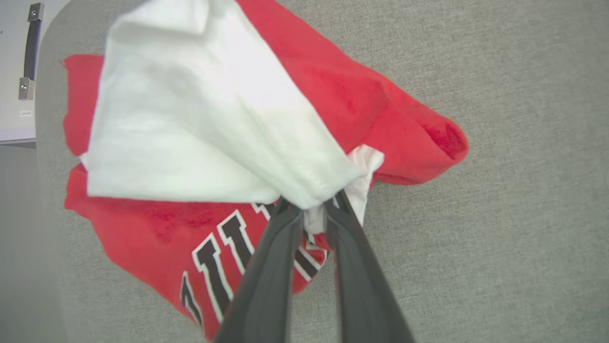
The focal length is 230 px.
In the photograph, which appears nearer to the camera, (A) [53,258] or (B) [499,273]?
(B) [499,273]

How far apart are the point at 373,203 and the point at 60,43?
1.039 feet

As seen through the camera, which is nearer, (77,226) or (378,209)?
(378,209)

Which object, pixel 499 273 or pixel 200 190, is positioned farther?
pixel 499 273

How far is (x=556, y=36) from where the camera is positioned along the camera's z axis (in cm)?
14.7

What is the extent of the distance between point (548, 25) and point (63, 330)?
1.460 ft

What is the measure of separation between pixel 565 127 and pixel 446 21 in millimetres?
104

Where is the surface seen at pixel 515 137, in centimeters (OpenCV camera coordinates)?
(13.7, -1.7, 14.6)

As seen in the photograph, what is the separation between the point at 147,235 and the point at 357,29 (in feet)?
0.641

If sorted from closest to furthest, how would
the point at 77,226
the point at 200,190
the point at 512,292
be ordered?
the point at 200,190
the point at 512,292
the point at 77,226

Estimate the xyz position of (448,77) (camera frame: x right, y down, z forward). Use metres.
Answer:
(0.095, -0.057, 0.152)

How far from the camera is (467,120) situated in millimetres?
149

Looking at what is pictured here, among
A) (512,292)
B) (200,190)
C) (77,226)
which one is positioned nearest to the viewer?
(200,190)

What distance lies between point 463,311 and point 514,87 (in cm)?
15.0

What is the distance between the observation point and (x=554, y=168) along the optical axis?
143mm

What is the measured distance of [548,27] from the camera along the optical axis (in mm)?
148

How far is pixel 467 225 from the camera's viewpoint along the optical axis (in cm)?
14.6

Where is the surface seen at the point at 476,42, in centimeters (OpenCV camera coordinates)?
(11.5, -8.2, 15.1)

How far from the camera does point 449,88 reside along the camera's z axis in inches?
5.94

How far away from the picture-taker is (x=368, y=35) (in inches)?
6.25

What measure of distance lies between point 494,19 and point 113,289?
1.114 feet

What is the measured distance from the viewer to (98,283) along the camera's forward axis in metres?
0.176

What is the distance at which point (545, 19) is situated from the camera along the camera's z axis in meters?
0.148
